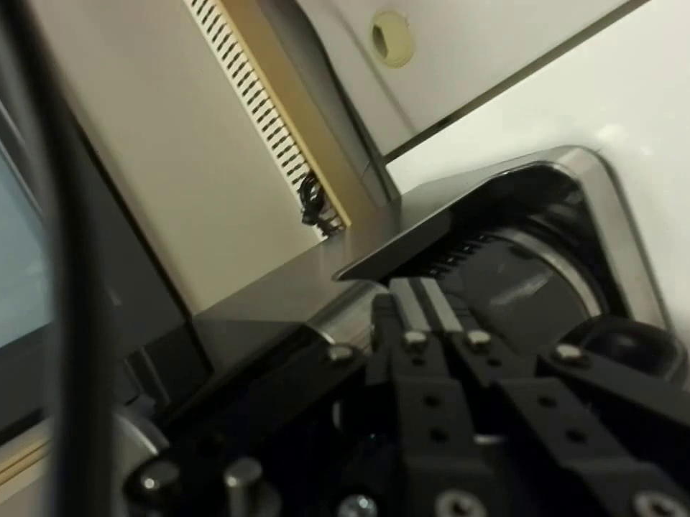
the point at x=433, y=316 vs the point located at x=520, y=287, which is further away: the point located at x=520, y=287
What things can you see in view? Black gripper, metal-and-black appliance, black cable, slotted white strip
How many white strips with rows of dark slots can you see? One
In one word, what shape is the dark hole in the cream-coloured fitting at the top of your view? Oval
